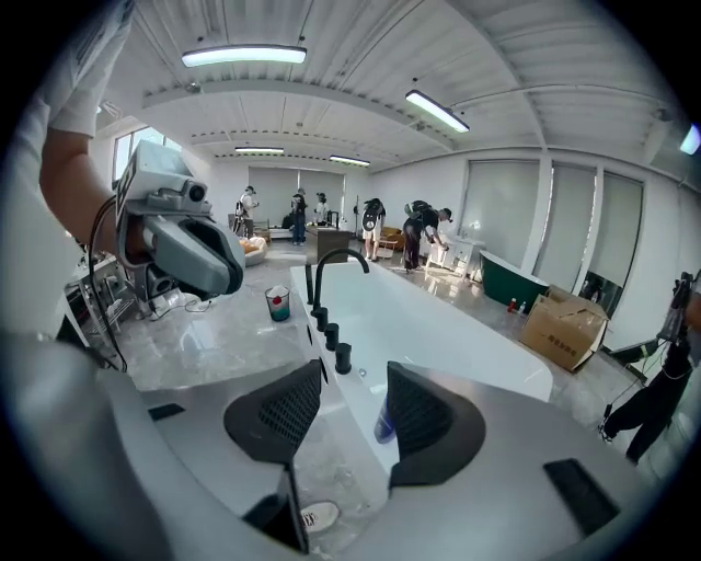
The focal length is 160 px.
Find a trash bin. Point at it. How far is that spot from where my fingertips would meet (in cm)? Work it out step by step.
Where the fingertips would meet: pixel (342, 358), depth: about 10.7 cm
Trash bin: pixel (278, 295), depth: about 151.1 cm
Forward = object depth - fingertip depth = 151.1 - 10.7 = 140.4 cm
Right of the fingertips: about -70.2 cm
Down from the fingertips: about 8.5 cm
Distance = sqrt(forward^2 + right^2 + down^2) = sqrt(140.4^2 + (-70.2)^2 + 8.5^2) = 157.2 cm
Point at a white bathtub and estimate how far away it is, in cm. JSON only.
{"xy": [386, 316], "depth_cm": 131.0}
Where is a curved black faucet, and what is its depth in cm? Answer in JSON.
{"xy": [342, 250], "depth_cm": 61.3}
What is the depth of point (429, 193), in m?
3.827
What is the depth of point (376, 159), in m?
4.338
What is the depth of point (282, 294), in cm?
151.8
